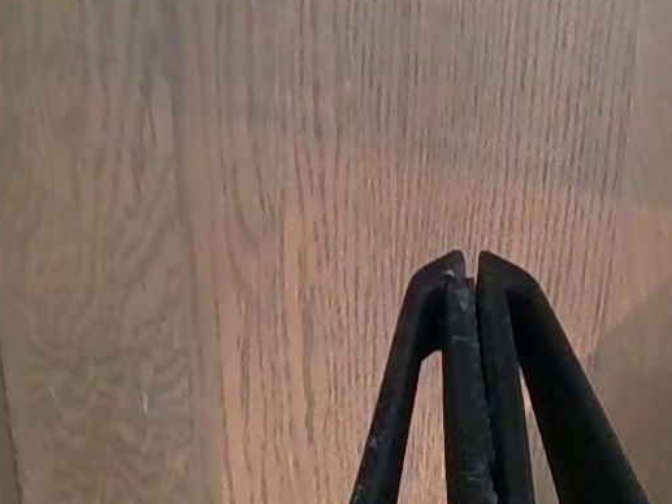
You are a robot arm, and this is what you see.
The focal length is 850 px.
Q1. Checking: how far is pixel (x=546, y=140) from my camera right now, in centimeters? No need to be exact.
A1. Around 48 cm.

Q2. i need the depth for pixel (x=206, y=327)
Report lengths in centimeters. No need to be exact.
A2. About 52 cm from the camera.

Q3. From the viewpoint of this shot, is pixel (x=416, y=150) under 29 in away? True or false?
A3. true

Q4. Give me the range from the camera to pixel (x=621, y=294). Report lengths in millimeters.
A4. Maybe 497 mm.

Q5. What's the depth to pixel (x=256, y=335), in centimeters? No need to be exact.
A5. Approximately 52 cm.

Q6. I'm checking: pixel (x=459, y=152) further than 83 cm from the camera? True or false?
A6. false

